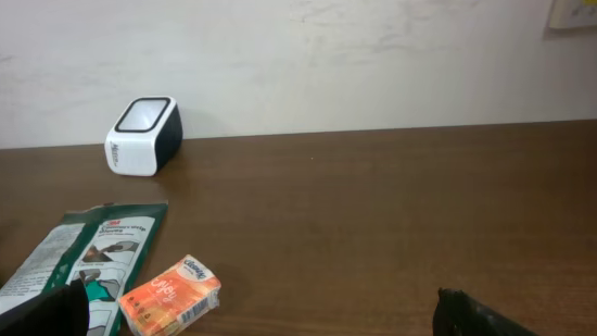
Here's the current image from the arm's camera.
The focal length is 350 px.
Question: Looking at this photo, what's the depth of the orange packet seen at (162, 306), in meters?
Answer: I'd say 0.282 m.

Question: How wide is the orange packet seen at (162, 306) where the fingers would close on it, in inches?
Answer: Just about 1.9 in.

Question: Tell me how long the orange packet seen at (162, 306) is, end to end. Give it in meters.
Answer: Looks like 0.076 m.

